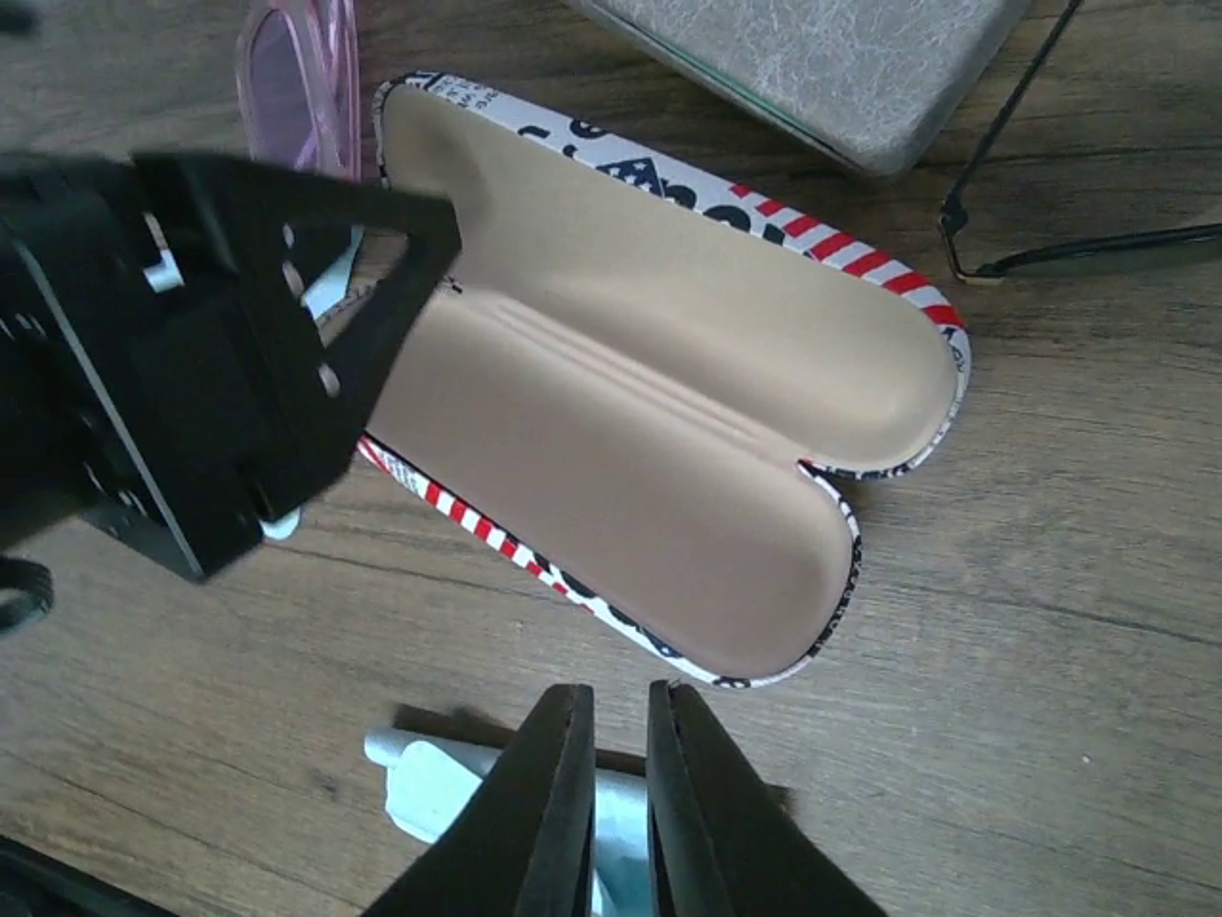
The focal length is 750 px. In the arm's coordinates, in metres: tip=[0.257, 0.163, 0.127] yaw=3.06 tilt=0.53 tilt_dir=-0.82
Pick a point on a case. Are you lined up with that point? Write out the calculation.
Case: pixel (638, 390)
Going straight down, the gripper lands at: (773, 567)
Offset right in the image ≈ -0.040 m
Offset up in the image ≈ 0.043 m
Image right, in the arm's axes = (cos(yaw), sin(yaw)) = (cos(3.06), sin(3.06)) = (-0.997, 0.082)
Image up, in the arm's axes = (-sin(yaw), cos(yaw)) = (-0.082, -0.997)
Move = offset right · image right + offset up · image up = -0.040 · (-0.997, 0.082) + 0.043 · (-0.082, -0.997) = (0.036, -0.046) m
Goal = tip + move = (0.257, 0.163) + (0.036, -0.046) = (0.293, 0.117) m
Distance to move = √(0.036² + (-0.046)²) = 0.058 m
Lined up (within 0.02 m)? 0.058 ≥ 0.02, so no
